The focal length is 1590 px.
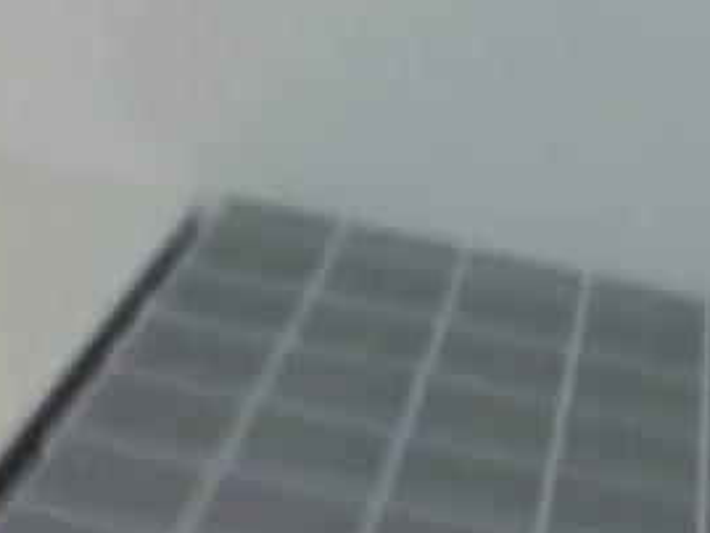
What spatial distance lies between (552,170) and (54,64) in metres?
0.194

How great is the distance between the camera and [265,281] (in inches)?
22.81

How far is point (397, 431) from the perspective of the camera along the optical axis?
1.649 ft

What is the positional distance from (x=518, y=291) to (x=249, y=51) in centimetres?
13.4

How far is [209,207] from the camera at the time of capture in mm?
634

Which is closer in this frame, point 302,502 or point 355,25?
point 302,502

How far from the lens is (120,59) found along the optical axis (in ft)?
2.024

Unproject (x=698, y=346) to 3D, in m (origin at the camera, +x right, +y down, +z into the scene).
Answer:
(0.124, 0.029, 0.568)

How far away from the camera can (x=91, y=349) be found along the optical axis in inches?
21.00

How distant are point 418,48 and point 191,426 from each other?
0.570 feet

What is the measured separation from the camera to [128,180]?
642 mm

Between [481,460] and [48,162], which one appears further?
[48,162]

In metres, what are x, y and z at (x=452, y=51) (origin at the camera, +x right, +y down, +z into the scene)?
(0.036, -0.078, 0.581)

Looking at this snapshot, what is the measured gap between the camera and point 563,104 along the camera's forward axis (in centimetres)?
57.9

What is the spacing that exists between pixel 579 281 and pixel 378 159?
8.9 centimetres

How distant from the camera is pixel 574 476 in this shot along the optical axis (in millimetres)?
490

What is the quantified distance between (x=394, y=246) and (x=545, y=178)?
0.064m

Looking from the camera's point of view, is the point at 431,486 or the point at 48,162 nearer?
the point at 431,486

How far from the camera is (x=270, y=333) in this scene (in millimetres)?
547

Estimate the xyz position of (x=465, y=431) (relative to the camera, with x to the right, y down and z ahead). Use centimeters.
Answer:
(3.5, 5.3, 50.7)

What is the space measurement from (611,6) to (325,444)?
0.189 m
